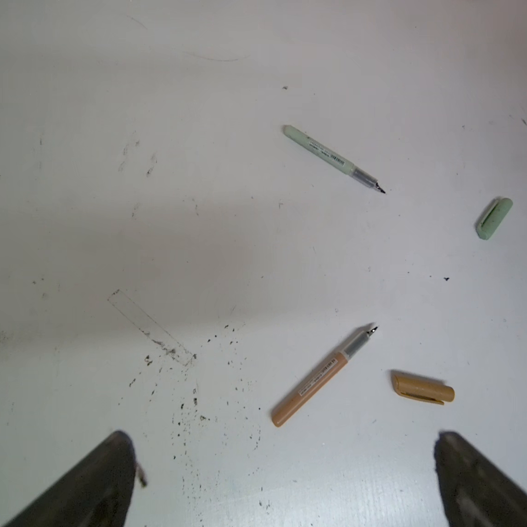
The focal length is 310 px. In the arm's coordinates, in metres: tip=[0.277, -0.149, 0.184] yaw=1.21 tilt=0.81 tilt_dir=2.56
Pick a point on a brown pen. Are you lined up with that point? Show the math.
Brown pen: at (320, 378)
Going straight down, the gripper lands at: (241, 407)
Gap right in the image ≈ 0.067 m
Gap up in the image ≈ 0.021 m
Image right, in the arm's axes = (cos(yaw), sin(yaw)) = (cos(1.21), sin(1.21)) = (0.353, 0.936)
Image up, in the arm's axes = (-sin(yaw), cos(yaw)) = (-0.936, 0.353)
Move = gap right × image right + gap up × image up = 0.067 × (0.353, 0.936) + 0.021 × (-0.936, 0.353) = (0.004, 0.070) m
Target = tip + move = (0.277, -0.149) + (0.004, 0.070) = (0.281, -0.079) m
Length of the move = √(0.004² + 0.070²) = 0.070 m
Lined up (within 0.02 m)? 0.070 ≥ 0.02, so no
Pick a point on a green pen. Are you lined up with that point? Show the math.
Green pen: at (327, 154)
Going straight down, the gripper lands at: (241, 407)
Gap right in the image ≈ 0.079 m
Gap up in the image ≈ 0.230 m
Image right, in the arm's axes = (cos(yaw), sin(yaw)) = (cos(1.21), sin(1.21)) = (0.353, 0.936)
Image up, in the arm's axes = (-sin(yaw), cos(yaw)) = (-0.936, 0.353)
Move = gap right × image right + gap up × image up = 0.079 × (0.353, 0.936) + 0.230 × (-0.936, 0.353) = (-0.187, 0.155) m
Target = tip + move = (0.277, -0.149) + (-0.187, 0.155) = (0.090, 0.006) m
Length of the move = √((-0.187)² + 0.155²) = 0.243 m
Lined up (within 0.02 m)? 0.243 ≥ 0.02, so no
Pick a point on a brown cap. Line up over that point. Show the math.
Brown cap: at (423, 388)
Going straight down, the gripper lands at: (241, 407)
Gap right in the image ≈ 0.159 m
Gap up in the image ≈ 0.012 m
Image right, in the arm's axes = (cos(yaw), sin(yaw)) = (cos(1.21), sin(1.21)) = (0.353, 0.936)
Image up, in the arm's axes = (-sin(yaw), cos(yaw)) = (-0.936, 0.353)
Move = gap right × image right + gap up × image up = 0.159 × (0.353, 0.936) + 0.012 × (-0.936, 0.353) = (0.045, 0.153) m
Target = tip + move = (0.277, -0.149) + (0.045, 0.153) = (0.322, 0.004) m
Length of the move = √(0.045² + 0.153²) = 0.159 m
Already lined up (within 0.02 m)? 0.159 ≥ 0.02, so no
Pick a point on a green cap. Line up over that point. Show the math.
Green cap: at (494, 217)
Going straight down, the gripper lands at: (241, 407)
Gap right in the image ≈ 0.269 m
Gap up in the image ≈ 0.179 m
Image right, in the arm's axes = (cos(yaw), sin(yaw)) = (cos(1.21), sin(1.21)) = (0.353, 0.936)
Image up, in the arm's axes = (-sin(yaw), cos(yaw)) = (-0.936, 0.353)
Move = gap right × image right + gap up × image up = 0.269 × (0.353, 0.936) + 0.179 × (-0.936, 0.353) = (-0.073, 0.315) m
Target = tip + move = (0.277, -0.149) + (-0.073, 0.315) = (0.204, 0.166) m
Length of the move = √((-0.073)² + 0.315²) = 0.323 m
Already lined up (within 0.02 m)? 0.323 ≥ 0.02, so no
